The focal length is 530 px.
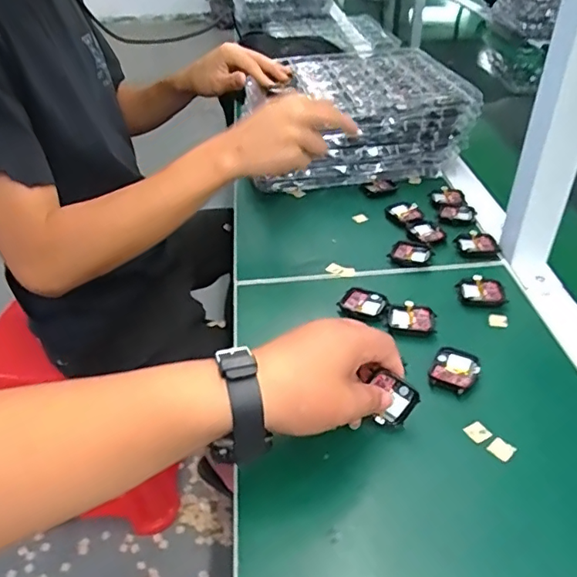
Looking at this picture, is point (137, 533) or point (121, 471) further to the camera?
point (137, 533)

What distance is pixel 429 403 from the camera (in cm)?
43.8

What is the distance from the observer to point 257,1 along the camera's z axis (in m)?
1.492

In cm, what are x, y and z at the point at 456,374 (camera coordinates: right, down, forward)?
(14.3, 7.3, 45.4)

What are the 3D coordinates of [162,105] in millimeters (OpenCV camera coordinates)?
(-202, -293, 853)

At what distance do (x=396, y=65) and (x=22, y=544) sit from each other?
115.5 centimetres

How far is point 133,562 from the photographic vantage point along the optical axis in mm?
1055

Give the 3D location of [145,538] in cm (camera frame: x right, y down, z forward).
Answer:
(-29.3, 51.1, 109.4)

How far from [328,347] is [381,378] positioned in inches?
2.87

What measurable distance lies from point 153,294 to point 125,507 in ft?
1.951

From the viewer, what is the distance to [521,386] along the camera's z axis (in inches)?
18.08

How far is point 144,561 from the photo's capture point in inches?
41.50

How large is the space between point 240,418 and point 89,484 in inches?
3.89

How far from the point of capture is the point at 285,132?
57.5 cm

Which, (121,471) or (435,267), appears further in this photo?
(435,267)

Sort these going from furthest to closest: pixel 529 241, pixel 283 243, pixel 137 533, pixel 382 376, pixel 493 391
pixel 137 533 → pixel 283 243 → pixel 529 241 → pixel 493 391 → pixel 382 376

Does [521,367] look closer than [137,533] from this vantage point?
Yes

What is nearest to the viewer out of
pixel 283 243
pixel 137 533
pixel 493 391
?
pixel 493 391

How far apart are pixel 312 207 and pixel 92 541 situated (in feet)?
2.774

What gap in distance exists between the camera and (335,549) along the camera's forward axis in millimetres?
349

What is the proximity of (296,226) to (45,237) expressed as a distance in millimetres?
295

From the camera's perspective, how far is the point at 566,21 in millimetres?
449

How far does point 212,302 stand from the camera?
0.863 m
